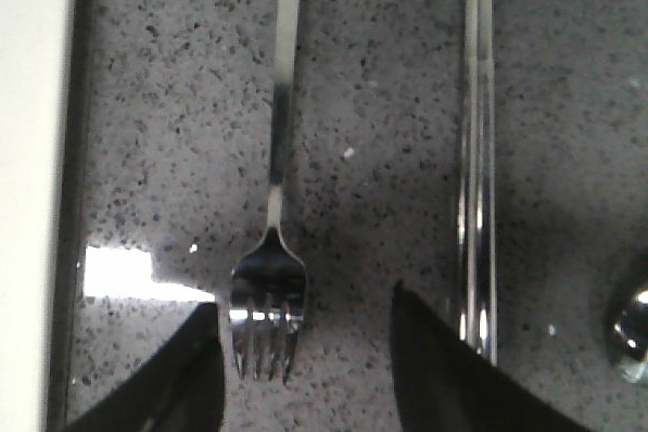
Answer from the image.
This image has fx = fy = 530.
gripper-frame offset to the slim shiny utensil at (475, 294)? right 5.8cm; down 2.7cm; forward 6.3cm
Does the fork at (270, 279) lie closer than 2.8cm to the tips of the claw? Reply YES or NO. NO
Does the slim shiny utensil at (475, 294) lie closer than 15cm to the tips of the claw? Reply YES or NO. YES
